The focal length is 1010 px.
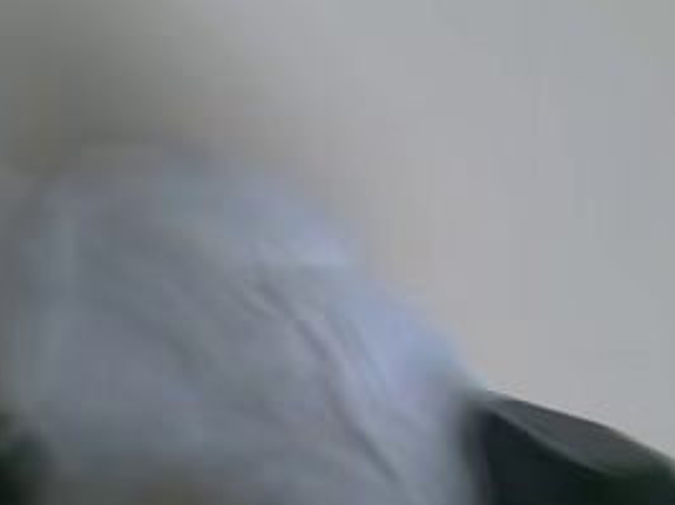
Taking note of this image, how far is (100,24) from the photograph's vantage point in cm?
12.3

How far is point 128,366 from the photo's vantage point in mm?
88

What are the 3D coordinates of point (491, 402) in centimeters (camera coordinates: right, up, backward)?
(1.3, -1.3, -8.7)

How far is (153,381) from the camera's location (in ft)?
0.288

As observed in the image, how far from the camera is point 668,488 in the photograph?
7.9 cm

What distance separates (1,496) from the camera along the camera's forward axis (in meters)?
0.074

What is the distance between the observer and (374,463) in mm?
86

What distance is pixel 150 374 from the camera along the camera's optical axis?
88 millimetres

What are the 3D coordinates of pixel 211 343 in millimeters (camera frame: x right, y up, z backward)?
(-11, -8, -90)

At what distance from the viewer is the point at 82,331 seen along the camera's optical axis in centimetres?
9.0

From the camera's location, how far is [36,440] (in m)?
0.083
